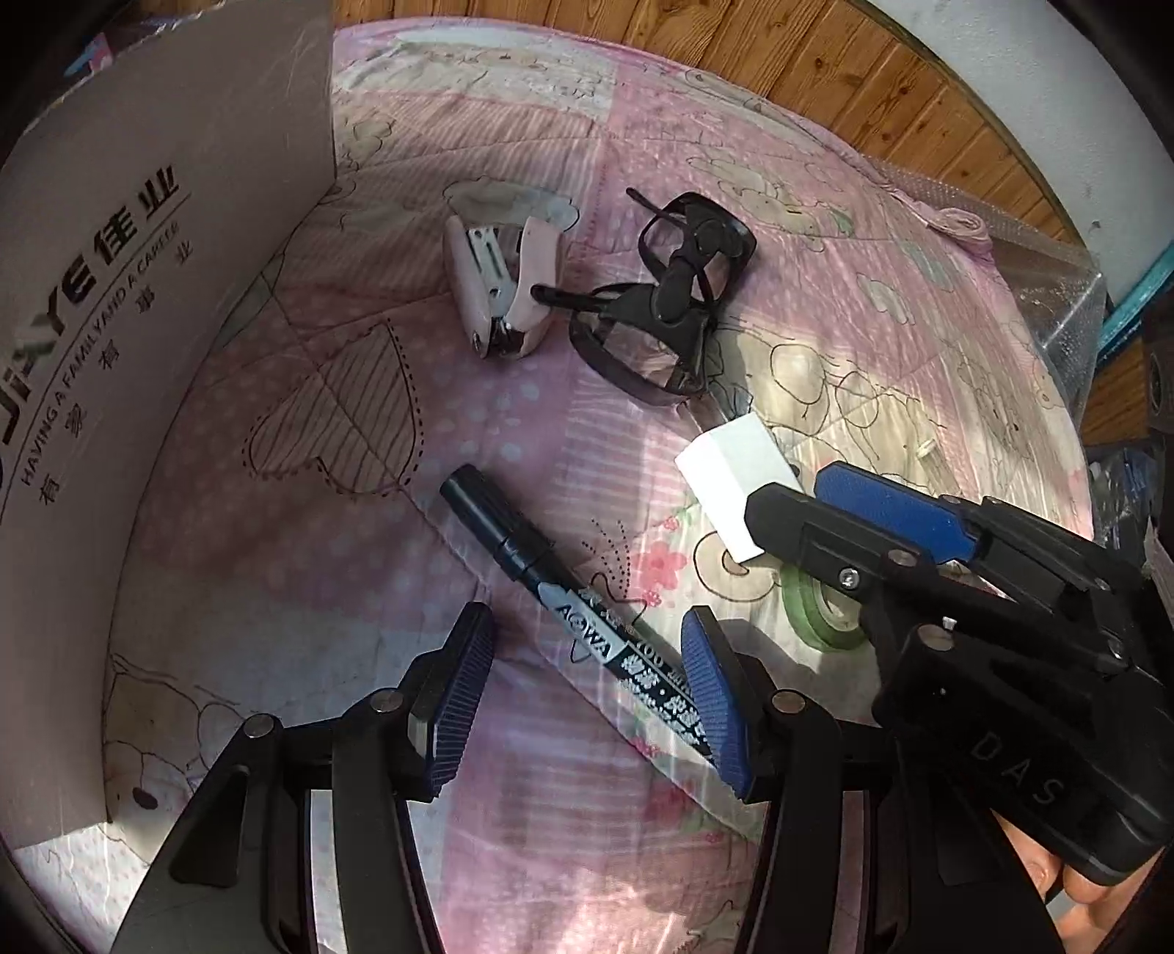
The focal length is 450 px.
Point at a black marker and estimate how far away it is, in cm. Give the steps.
Pixel: (519, 548)
Edge pixels: (567, 631), (602, 596)
Size in the image = √((602 - 567)² + (631 - 596)²) = 49 px
Actual size ≈ 1.3 cm
Depth = focal length × actual size / size in the image = 450 × 1.3 / 49 = 11.9 cm
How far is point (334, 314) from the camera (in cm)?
13.9
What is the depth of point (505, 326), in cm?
13.7
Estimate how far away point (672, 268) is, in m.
0.15
